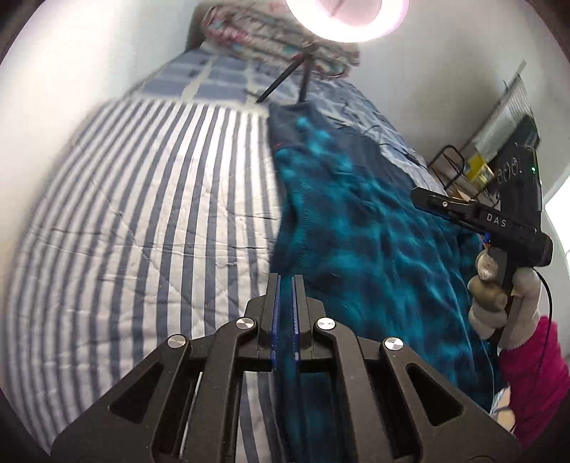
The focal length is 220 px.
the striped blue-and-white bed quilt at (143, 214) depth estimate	8.0 in.
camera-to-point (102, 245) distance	6.6 in.
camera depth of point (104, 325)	5.2 in.
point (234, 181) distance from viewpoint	10.7 in.
